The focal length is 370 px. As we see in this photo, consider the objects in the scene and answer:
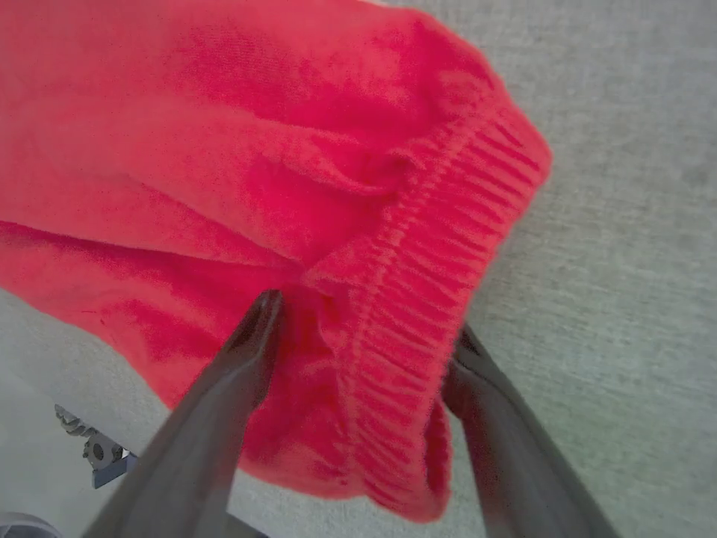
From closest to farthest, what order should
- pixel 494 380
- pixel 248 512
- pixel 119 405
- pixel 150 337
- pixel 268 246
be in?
pixel 494 380, pixel 268 246, pixel 150 337, pixel 248 512, pixel 119 405

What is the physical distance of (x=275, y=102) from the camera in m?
0.100

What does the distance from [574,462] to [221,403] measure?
0.279 ft

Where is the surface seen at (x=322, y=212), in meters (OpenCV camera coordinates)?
(-0.009, -0.015, 0.096)

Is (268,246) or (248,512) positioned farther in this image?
(248,512)

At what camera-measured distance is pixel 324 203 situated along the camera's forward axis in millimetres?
95

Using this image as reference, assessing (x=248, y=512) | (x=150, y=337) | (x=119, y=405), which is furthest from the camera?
(x=119, y=405)

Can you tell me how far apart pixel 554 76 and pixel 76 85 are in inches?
6.19

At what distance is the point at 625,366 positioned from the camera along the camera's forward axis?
8.6 cm

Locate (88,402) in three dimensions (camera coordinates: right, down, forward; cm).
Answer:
(-14.6, 7.3, 19.1)

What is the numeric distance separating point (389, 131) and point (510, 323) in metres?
0.056

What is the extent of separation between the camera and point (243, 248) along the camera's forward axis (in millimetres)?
109

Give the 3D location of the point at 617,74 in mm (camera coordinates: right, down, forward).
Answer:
(55, -41, 79)

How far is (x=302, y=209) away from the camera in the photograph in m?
0.097

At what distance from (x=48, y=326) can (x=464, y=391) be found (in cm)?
21.6

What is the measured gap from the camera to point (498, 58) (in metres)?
0.087

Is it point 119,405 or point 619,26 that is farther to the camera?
point 119,405

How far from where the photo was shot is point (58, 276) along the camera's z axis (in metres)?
0.139

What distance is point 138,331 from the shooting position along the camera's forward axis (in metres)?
0.126

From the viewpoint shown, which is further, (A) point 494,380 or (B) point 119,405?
(B) point 119,405

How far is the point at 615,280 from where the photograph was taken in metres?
0.084

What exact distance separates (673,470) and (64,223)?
0.201 meters

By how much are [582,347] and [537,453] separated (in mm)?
35
